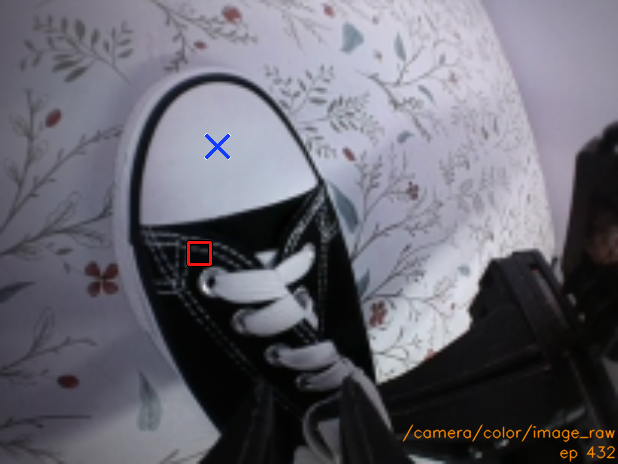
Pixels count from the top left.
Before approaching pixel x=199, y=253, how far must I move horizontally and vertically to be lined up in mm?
left: 30 millimeters, then up: 42 millimeters
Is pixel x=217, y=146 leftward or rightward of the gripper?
left
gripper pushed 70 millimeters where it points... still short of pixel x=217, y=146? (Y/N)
N
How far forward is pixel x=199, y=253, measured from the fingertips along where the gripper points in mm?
15 millimeters
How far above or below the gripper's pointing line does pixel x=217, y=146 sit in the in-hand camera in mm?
up: 68 millimeters
